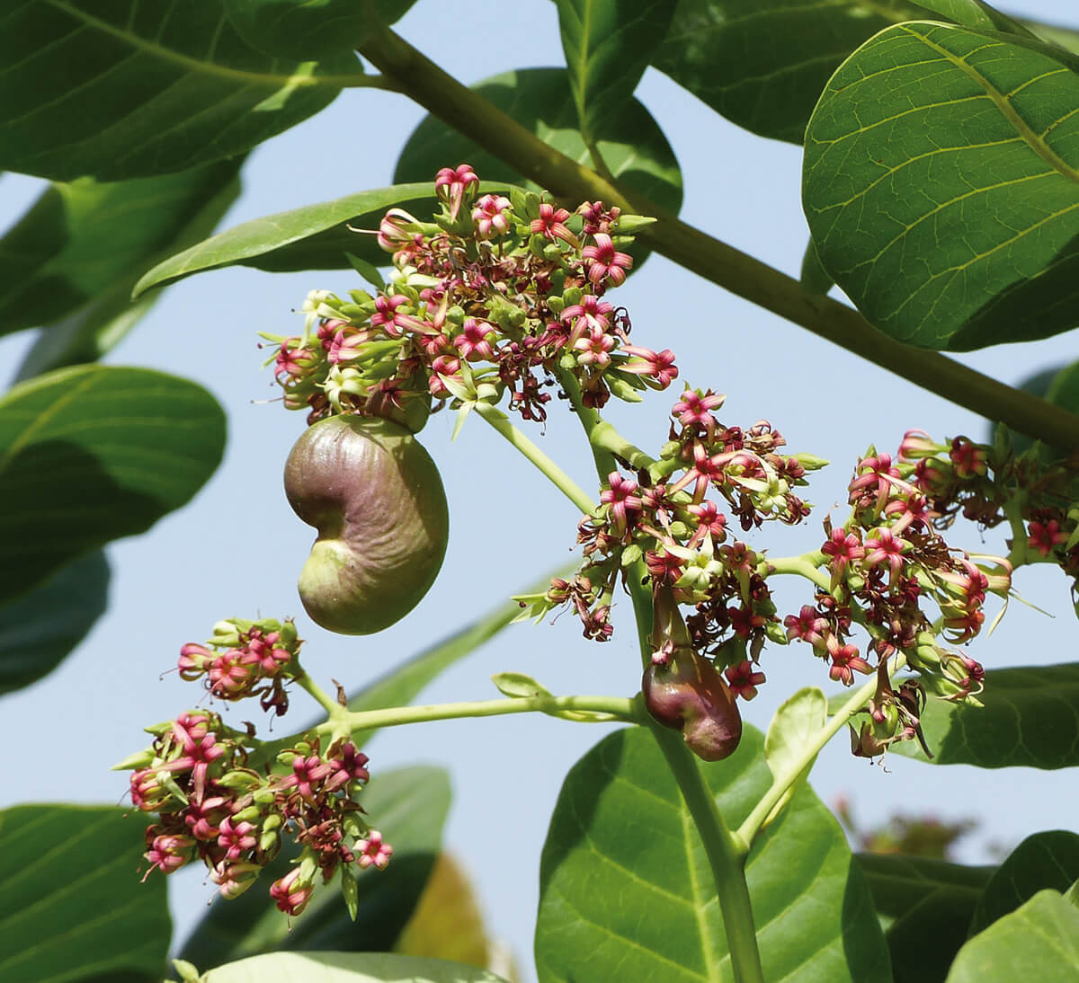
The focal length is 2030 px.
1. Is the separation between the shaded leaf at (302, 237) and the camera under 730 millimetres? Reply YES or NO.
YES
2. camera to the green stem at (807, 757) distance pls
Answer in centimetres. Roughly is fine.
About 35 centimetres from the camera.
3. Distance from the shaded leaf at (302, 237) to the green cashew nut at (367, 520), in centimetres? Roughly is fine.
Approximately 5 centimetres.
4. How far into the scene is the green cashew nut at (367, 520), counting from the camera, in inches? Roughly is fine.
The depth is 13 inches.
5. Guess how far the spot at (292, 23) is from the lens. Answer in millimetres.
Around 387 millimetres.
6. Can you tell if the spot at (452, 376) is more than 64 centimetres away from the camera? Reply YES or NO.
NO
